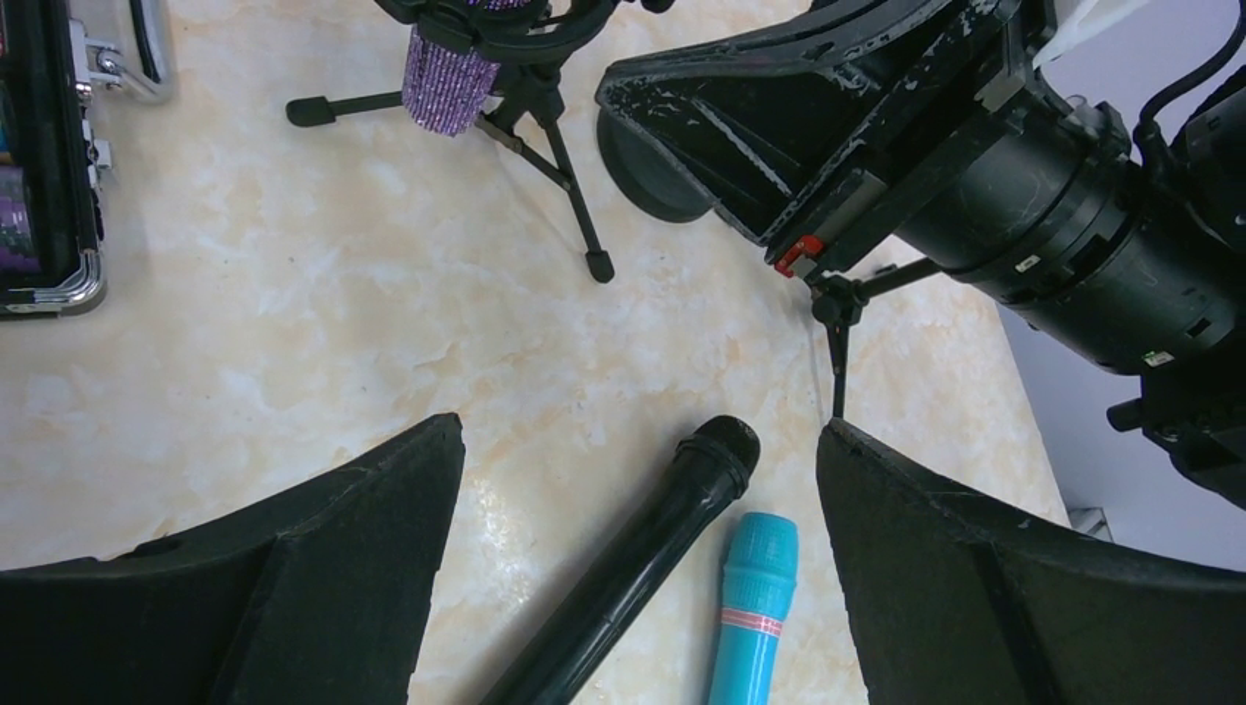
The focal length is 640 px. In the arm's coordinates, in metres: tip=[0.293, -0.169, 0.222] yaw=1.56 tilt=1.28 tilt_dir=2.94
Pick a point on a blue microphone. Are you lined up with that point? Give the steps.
Blue microphone: pixel (758, 573)
Where the gripper would land if lowered straight down: (404, 512)
Gap right in the picture ~ 0.204 m
Gap up in the picture ~ -0.025 m
Picture right, in the arm's axes = (cos(yaw), sin(yaw)) = (cos(1.56), sin(1.56)) = (0.011, 1.000)
Picture up, in the arm's axes = (-sin(yaw), cos(yaw)) = (-1.000, 0.011)
Move = gap right * picture right + gap up * picture up = 0.204 * (0.011, 1.000) + (-0.025) * (-1.000, 0.011) = (0.027, 0.204) m
Target = tip + move = (0.293, -0.169) + (0.027, 0.204) = (0.320, 0.035) m
Distance to move = sqrt(0.027**2 + 0.204**2) = 0.206 m
Lined up (within 0.02 m)? 0.206 >= 0.02, so no
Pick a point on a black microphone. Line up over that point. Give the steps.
Black microphone: pixel (703, 483)
Where the gripper would land if lowered straight down: (404, 512)
Gap right in the picture ~ 0.159 m
Gap up in the picture ~ 0.024 m
Picture right, in the arm's axes = (cos(yaw), sin(yaw)) = (cos(1.56), sin(1.56)) = (0.011, 1.000)
Picture up, in the arm's axes = (-sin(yaw), cos(yaw)) = (-1.000, 0.011)
Move = gap right * picture right + gap up * picture up = 0.159 * (0.011, 1.000) + 0.024 * (-1.000, 0.011) = (-0.022, 0.159) m
Target = tip + move = (0.293, -0.169) + (-0.022, 0.159) = (0.271, -0.010) m
Distance to move = sqrt((-0.022)**2 + 0.159**2) = 0.161 m
Lined up already (within 0.02 m)? 0.161 >= 0.02, so no
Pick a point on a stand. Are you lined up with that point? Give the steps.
Stand: pixel (525, 84)
Where the gripper would land if lowered straight down: (404, 512)
Gap right in the picture ~ 0.015 m
Gap up in the picture ~ 0.216 m
Picture right, in the arm's axes = (cos(yaw), sin(yaw)) = (cos(1.56), sin(1.56)) = (0.011, 1.000)
Picture up, in the arm's axes = (-sin(yaw), cos(yaw)) = (-1.000, 0.011)
Move = gap right * picture right + gap up * picture up = 0.015 * (0.011, 1.000) + 0.216 * (-1.000, 0.011) = (-0.216, 0.017) m
Target = tip + move = (0.293, -0.169) + (-0.216, 0.017) = (0.077, -0.152) m
Distance to move = sqrt((-0.216)**2 + 0.017**2) = 0.217 m
Lined up (within 0.02 m)? 0.217 >= 0.02, so no
